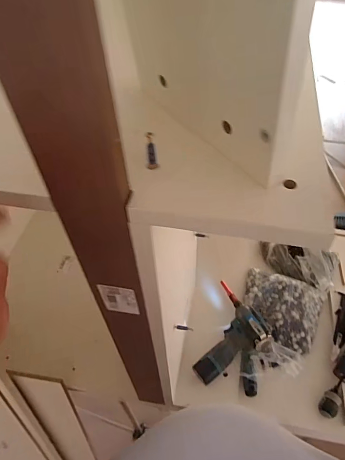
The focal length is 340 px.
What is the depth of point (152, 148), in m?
0.277
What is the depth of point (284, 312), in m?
0.853
